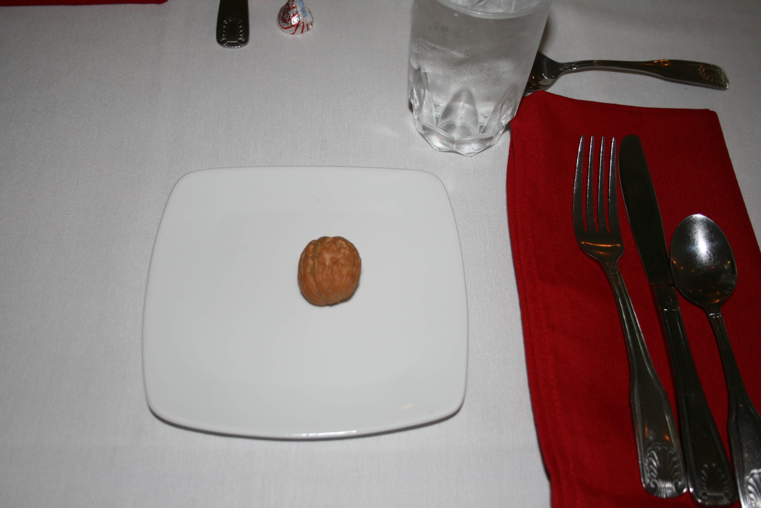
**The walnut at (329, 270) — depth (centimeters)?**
24.2 cm

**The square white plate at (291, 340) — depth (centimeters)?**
24.6 cm

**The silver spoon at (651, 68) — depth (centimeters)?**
36.0 cm

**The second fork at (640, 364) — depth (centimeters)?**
23.9 cm

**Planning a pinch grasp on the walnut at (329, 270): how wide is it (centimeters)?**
2.9 cm

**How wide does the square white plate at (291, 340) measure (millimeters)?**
149 mm

